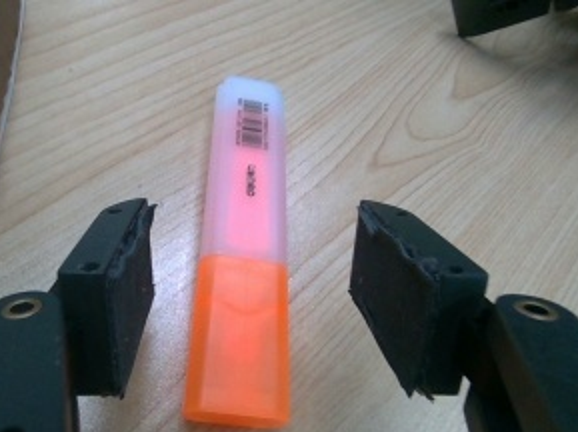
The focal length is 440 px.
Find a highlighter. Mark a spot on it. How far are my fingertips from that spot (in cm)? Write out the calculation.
Where the fingertips would meet: pixel (245, 221), depth ≈ 10.8 cm
Highlighter: pixel (239, 363), depth ≈ 10.0 cm
Ahead = object depth - fingertip depth = 10.0 - 10.8 = -0.8 cm
Right of the fingertips ≈ -0.2 cm
Down from the fingertips ≈ 3.3 cm
Distance = sqrt(ahead^2 + right^2 + down^2) = sqrt((-0.8)^2 + (-0.2)^2 + 3.3^2) = 3.4 cm
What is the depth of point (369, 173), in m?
0.165
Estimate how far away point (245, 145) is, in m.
0.140
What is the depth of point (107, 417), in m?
0.104
